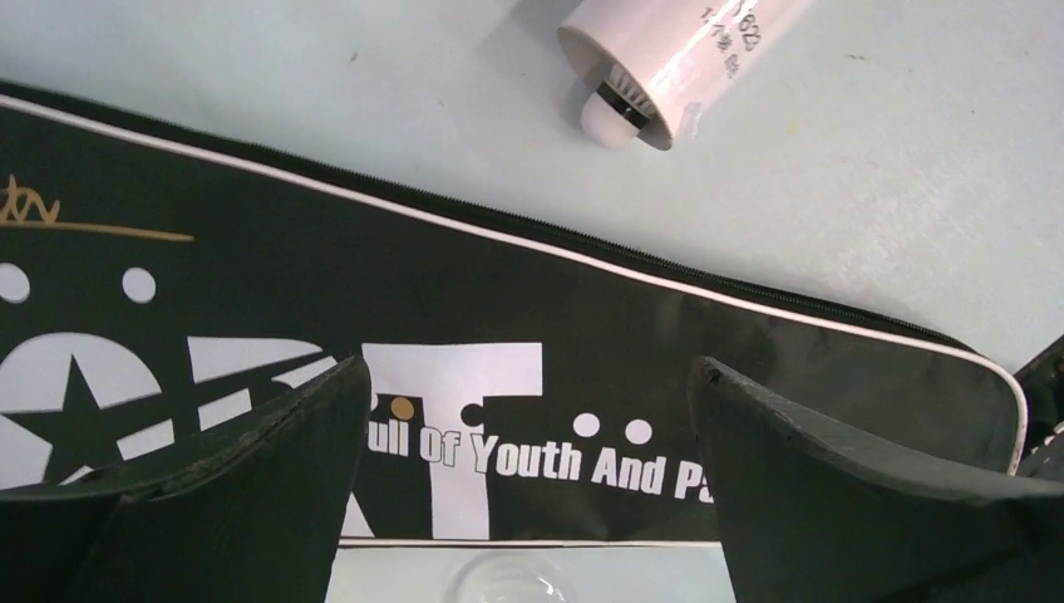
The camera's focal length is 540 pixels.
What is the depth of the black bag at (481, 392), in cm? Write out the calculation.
True size ≈ 16.1 cm
Edge pixels: (448, 540), (521, 219)
Size in the image = √((521 − 448)² + (540 − 219)²) = 329 px
Distance = focal length × true size / size in the image = 540 × 16.1 / 329 = 26.4 cm
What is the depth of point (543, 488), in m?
0.257
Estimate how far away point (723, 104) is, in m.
0.250
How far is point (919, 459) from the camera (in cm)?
7.9
